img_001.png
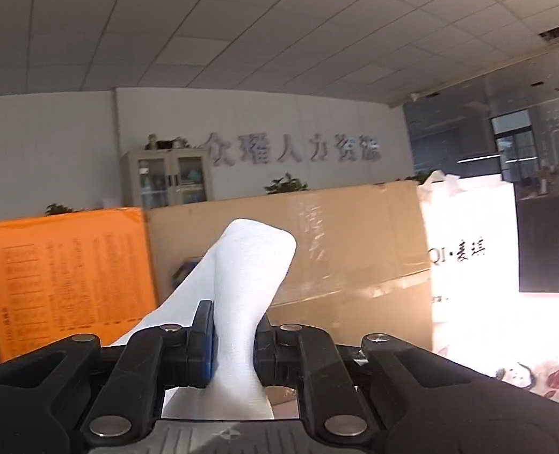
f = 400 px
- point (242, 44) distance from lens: 3.42 meters
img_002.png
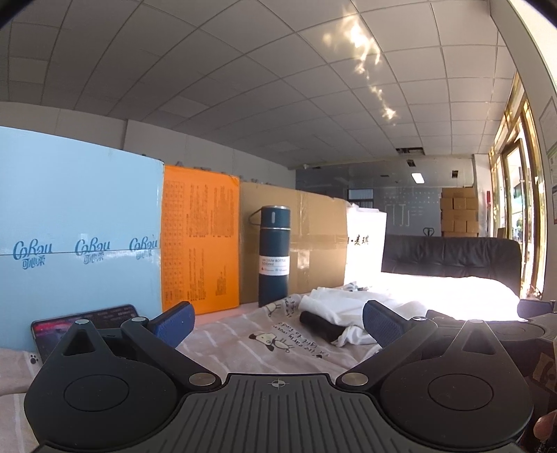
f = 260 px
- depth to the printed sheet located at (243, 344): 0.31 meters
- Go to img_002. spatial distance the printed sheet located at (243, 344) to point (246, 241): 0.29 meters
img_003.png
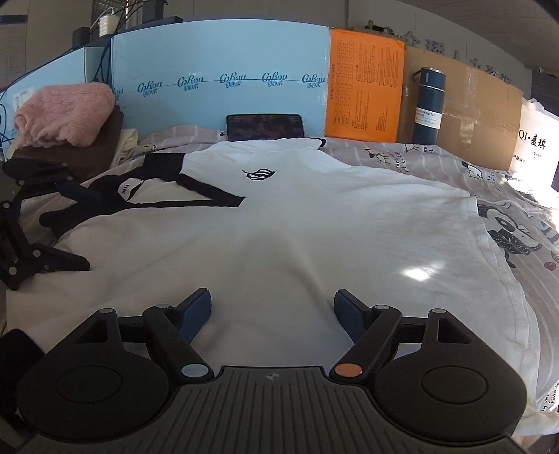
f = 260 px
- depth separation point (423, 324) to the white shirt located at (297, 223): 0.15 meters
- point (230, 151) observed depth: 0.39 meters
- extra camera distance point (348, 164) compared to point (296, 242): 0.15 meters
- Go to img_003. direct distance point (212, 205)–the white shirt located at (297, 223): 0.09 meters
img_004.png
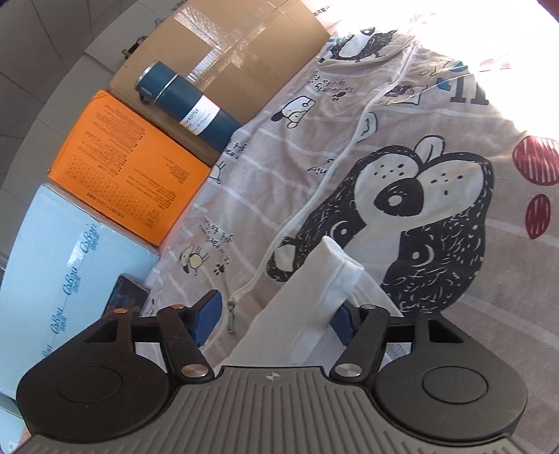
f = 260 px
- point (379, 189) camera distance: 0.18 meters
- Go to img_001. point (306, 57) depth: 3.90 meters
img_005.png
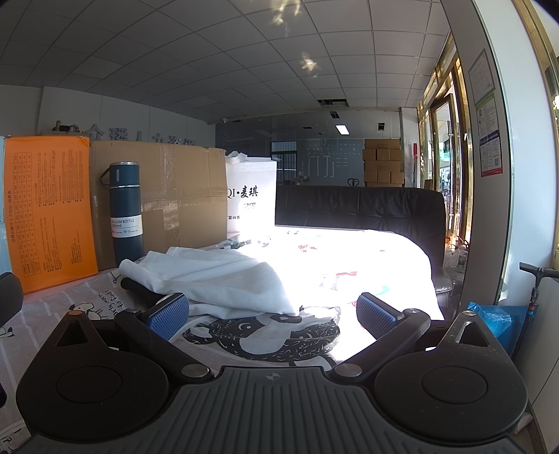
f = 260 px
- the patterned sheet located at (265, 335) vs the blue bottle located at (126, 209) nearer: the patterned sheet
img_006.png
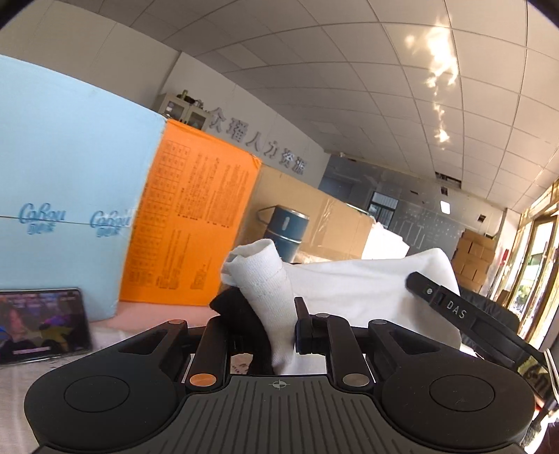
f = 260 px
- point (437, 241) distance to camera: 4.73 meters
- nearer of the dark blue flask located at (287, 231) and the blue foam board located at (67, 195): the blue foam board
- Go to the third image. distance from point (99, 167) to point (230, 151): 0.21 meters
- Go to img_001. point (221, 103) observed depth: 4.43 meters
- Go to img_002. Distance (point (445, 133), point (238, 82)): 3.28 meters
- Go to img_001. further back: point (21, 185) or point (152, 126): point (152, 126)
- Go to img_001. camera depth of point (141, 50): 3.12 meters
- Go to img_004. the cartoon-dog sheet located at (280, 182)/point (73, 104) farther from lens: point (73, 104)
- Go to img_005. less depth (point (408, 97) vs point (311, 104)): point (408, 97)
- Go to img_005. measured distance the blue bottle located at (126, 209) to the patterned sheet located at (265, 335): 0.35 meters
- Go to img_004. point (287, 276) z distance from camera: 0.20 meters
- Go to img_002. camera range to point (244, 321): 0.42 meters
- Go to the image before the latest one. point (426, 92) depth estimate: 3.21 meters
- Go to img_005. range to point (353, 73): 3.12 meters
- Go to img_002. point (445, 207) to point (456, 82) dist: 1.99 meters
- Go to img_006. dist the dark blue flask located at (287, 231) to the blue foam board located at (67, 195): 0.32 meters
